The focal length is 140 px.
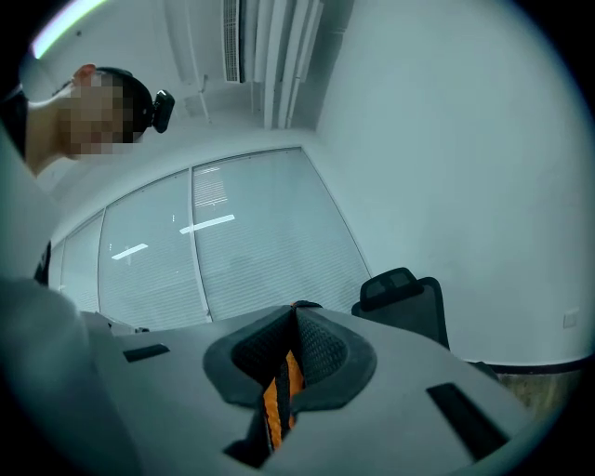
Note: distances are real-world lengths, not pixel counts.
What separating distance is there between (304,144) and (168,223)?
1454 mm

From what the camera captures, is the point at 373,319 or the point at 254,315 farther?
the point at 373,319

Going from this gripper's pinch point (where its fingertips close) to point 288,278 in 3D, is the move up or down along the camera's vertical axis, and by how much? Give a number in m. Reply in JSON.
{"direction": "down", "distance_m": 0.216}

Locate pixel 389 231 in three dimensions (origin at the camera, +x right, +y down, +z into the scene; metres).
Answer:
(0.650, -0.030, 0.891)

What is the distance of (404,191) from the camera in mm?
714

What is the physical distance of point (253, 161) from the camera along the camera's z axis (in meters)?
1.171

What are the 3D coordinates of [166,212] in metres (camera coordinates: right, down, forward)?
(-1.022, -0.179, 0.858)

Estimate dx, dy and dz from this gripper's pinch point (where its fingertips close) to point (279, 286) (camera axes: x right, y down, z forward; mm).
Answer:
(-102, 261, 715)

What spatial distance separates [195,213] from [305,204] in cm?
83.6

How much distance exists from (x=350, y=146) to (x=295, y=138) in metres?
0.663

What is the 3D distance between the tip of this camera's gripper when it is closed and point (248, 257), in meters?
0.811

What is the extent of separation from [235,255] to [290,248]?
35.8 centimetres

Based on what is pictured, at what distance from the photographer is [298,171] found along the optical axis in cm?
120.4

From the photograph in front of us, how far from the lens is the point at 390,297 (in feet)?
2.219

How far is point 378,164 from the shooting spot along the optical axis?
83.6cm

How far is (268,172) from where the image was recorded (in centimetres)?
114.6

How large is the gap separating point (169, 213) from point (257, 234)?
2.428 ft

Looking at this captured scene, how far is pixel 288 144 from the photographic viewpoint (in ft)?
4.283

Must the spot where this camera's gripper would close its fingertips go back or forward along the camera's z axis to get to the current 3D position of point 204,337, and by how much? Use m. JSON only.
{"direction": "back", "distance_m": 0.053}

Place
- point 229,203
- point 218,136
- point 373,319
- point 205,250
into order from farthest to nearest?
point 218,136 → point 229,203 → point 205,250 → point 373,319

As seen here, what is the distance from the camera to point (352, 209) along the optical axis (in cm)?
109.6

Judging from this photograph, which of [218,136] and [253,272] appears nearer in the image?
[253,272]

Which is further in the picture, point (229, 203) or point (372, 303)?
point (229, 203)

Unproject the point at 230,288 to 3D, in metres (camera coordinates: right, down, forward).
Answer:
(-0.403, 0.321, 0.766)

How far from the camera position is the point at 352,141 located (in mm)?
999

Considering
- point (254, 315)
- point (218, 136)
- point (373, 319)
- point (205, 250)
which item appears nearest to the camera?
point (254, 315)

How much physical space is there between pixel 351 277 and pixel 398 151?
0.879 meters
